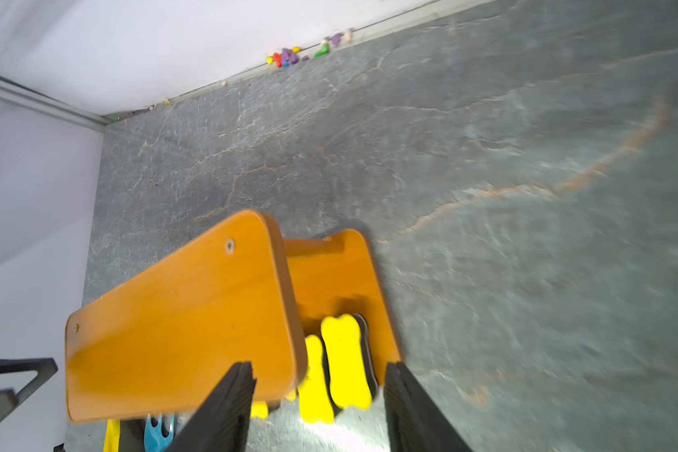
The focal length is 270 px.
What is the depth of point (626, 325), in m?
0.174
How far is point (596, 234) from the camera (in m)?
0.185
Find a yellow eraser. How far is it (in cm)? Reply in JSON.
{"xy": [341, 332], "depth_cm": 24.6}
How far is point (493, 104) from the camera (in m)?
0.224
